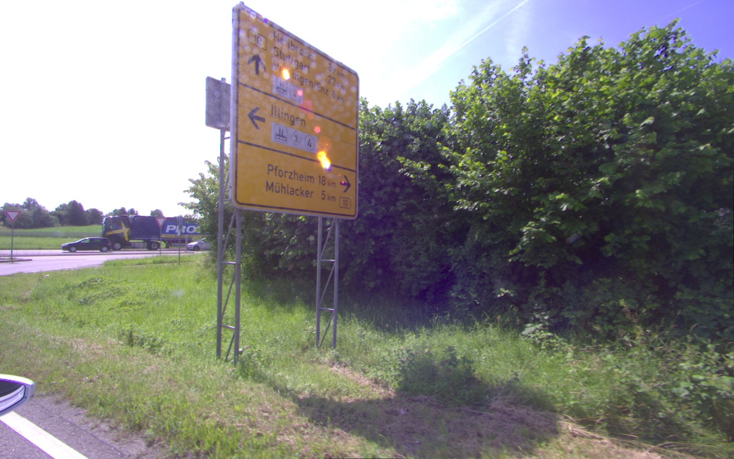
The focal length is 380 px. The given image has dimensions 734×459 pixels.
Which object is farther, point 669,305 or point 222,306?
point 222,306

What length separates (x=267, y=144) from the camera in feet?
16.5

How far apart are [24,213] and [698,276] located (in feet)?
110

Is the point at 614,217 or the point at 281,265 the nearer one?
the point at 614,217

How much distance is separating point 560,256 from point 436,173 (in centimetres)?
357

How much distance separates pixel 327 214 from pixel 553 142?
14.1ft

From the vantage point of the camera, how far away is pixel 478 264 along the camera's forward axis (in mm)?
7446

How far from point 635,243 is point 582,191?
1.10 m

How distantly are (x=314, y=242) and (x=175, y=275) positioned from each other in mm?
9608

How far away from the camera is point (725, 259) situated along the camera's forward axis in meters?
5.42

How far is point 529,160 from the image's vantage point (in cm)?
658

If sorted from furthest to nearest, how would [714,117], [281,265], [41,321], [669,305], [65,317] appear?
[281,265] → [65,317] → [41,321] → [669,305] → [714,117]

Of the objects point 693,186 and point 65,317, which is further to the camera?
point 65,317

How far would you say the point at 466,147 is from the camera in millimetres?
8163

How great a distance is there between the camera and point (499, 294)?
661cm

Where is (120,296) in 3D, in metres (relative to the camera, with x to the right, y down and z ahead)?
(-6.79, 1.59, 10.32)

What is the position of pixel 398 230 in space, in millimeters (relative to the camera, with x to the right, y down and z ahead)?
(769, -157, 9331)

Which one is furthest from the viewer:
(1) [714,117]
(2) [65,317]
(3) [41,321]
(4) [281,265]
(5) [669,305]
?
(4) [281,265]

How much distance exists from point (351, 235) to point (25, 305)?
28.4 ft

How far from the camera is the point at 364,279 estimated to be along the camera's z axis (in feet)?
31.4

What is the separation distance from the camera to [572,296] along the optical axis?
619 centimetres

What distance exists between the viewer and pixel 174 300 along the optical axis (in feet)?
33.7

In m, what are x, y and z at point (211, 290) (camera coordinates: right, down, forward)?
(-4.57, 1.53, 11.00)
